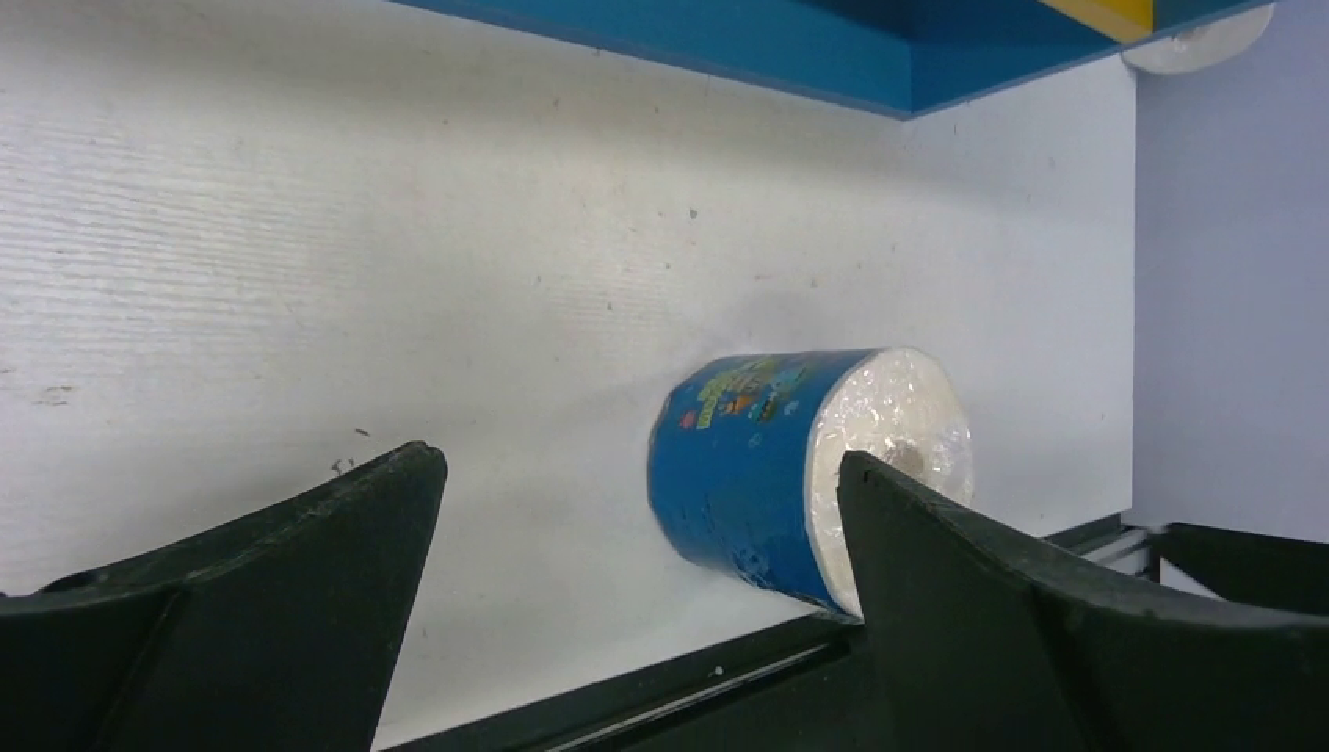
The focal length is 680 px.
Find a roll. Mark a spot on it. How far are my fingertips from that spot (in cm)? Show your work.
Where the fingertips would meet: pixel (637, 461), depth ~ 14.9 cm
Roll: pixel (764, 422), depth ~ 27.1 cm
Forward = object depth - fingertip depth = 27.1 - 14.9 = 12.2 cm
Right of the fingertips ~ 4.6 cm
Down from the fingertips ~ -0.2 cm
Distance = sqrt(forward**2 + right**2 + down**2) = sqrt(12.2**2 + 4.6**2 + (-0.2)**2) = 13.0 cm
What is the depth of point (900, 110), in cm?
42.3
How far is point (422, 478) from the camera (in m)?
0.14
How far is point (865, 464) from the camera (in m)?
0.13
